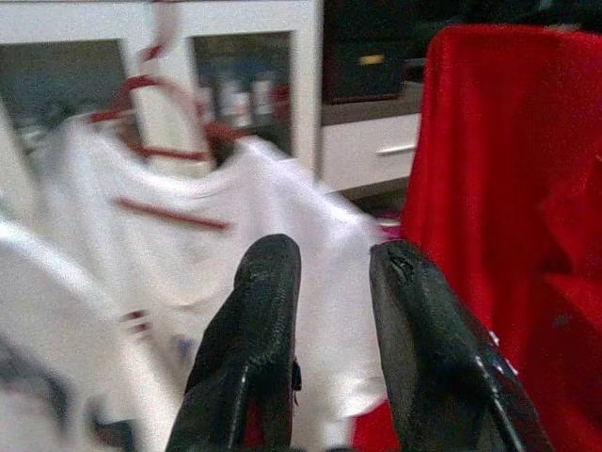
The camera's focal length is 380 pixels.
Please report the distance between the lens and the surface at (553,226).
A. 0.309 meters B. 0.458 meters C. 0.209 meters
A.
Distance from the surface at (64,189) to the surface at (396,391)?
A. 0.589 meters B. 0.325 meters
B.
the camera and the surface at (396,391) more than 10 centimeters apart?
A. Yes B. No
B.
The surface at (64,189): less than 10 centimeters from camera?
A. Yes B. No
B.
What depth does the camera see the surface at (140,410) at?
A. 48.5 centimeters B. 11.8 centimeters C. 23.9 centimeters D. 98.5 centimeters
C.
